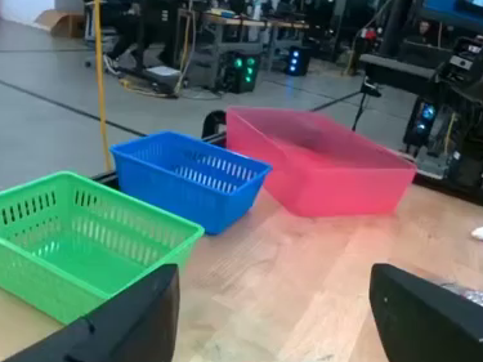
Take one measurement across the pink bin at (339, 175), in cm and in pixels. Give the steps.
Actual span ~ 27.3 cm
Opposite edges: (227, 120), (393, 209)
Span in the image = sqrt((393 - 227)**2 + (209 - 120)**2) = 188 px
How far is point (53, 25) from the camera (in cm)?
582.4
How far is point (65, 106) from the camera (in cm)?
338.3
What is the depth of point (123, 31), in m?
4.49
